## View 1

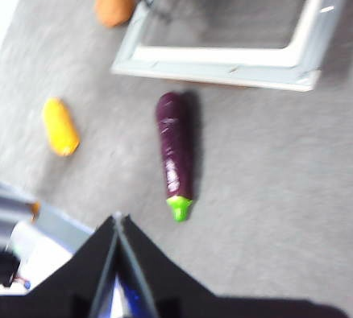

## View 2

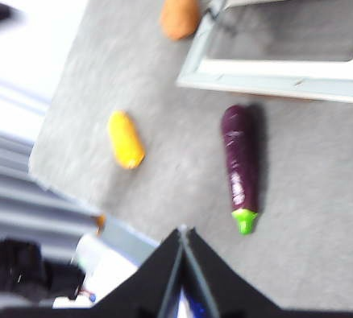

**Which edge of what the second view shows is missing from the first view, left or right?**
Left.

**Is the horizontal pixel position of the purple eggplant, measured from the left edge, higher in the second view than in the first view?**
Yes.

